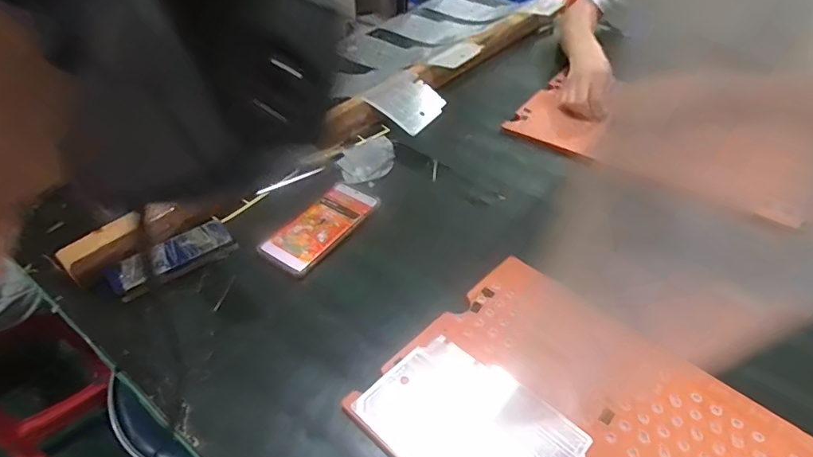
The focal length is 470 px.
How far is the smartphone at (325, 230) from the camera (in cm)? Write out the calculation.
Edge pixels: (276, 265), (362, 192)
True span parallel to the image plane ≈ 14.9 cm
Span in the image = √((362 − 276)² + (265 − 192)²) = 113 px
Depth = focal length × true span ÷ span in the image = 470 × 14.9 ÷ 113 = 62.0 cm
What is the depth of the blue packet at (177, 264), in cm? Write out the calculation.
Edge pixels: (109, 287), (229, 231)
True span parallel to the image plane ≈ 16.6 cm
Span in the image = √((229 − 109)² + (287 − 231)²) = 132 px
Depth = focal length × true span ÷ span in the image = 470 × 16.6 ÷ 132 = 59.1 cm
